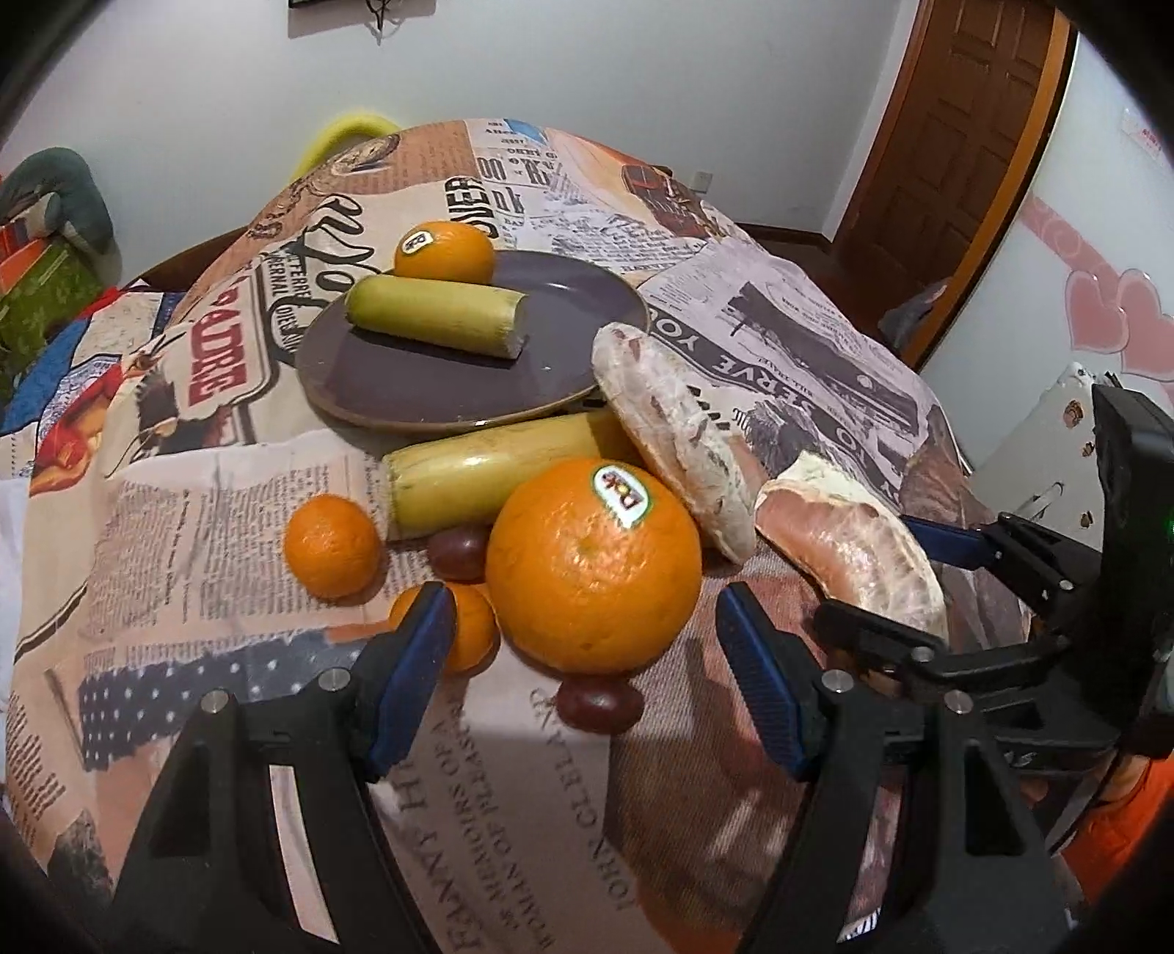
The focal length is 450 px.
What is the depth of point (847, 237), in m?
1.728
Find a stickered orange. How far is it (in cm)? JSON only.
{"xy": [445, 252], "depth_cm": 22.3}
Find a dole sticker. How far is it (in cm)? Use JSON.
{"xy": [623, 494], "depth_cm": 12.1}
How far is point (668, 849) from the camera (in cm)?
9.8
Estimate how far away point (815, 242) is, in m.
1.922
